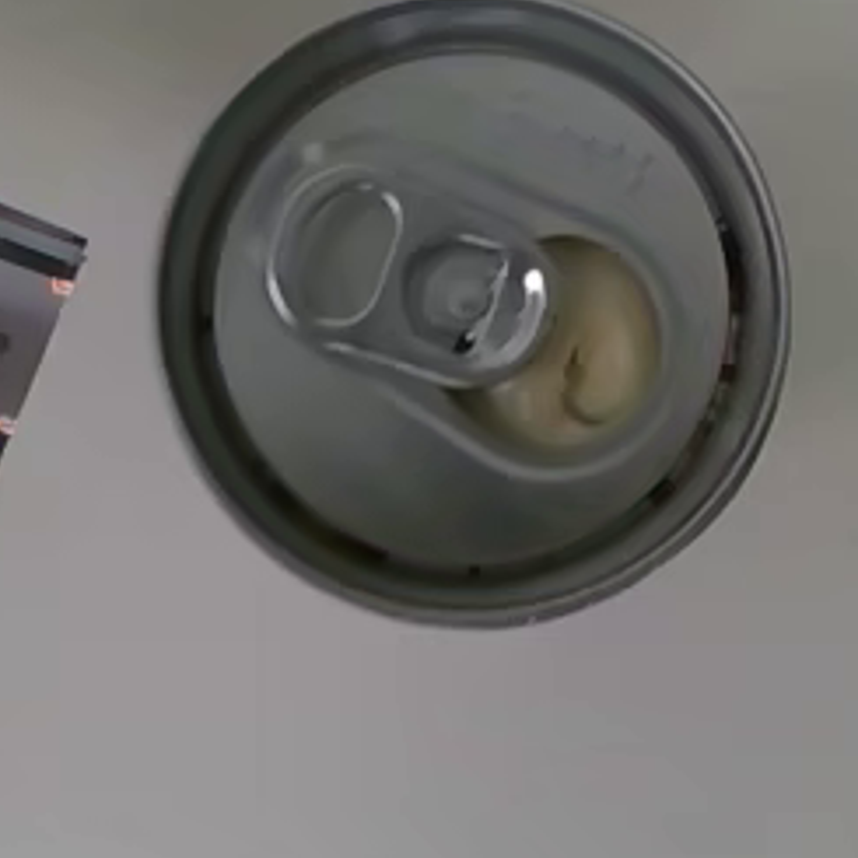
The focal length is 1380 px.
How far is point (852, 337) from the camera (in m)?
0.268
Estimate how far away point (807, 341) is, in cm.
26.7
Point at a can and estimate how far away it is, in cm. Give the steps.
Location: (474, 271)
Opposite edges: (159, 309), (786, 309)
Span in pixels = 786 − 159 = 627 px
Actual span ≈ 12.1 cm
Distance = focal length × actual span / span in pixels = 1380 × 12.1 / 627 = 26.6 cm
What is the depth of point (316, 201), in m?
0.262
